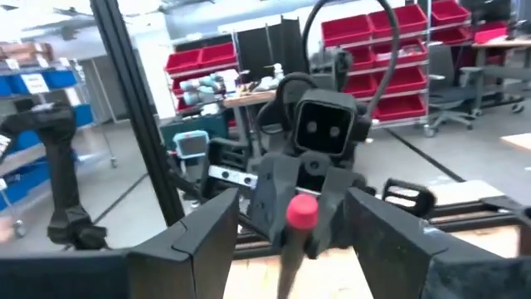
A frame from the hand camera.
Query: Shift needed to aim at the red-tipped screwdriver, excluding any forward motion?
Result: Right: 0.2 inches, down: 0.5 inches.
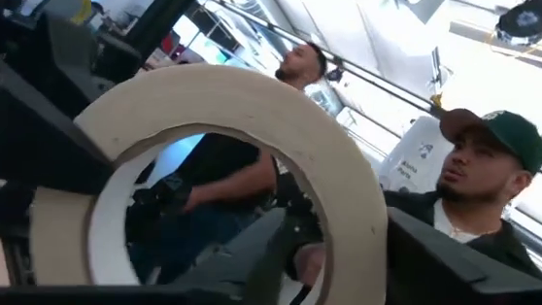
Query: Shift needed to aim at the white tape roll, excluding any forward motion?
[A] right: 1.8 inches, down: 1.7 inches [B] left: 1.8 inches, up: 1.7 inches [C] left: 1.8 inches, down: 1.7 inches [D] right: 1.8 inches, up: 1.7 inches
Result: [B] left: 1.8 inches, up: 1.7 inches
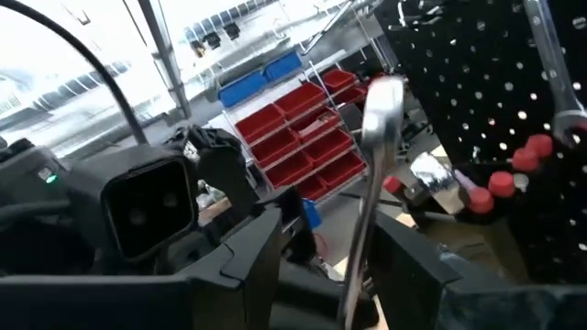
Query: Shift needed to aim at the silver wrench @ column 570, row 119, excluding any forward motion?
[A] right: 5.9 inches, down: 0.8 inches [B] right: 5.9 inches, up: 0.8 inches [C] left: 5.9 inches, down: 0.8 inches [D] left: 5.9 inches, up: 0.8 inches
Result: [B] right: 5.9 inches, up: 0.8 inches
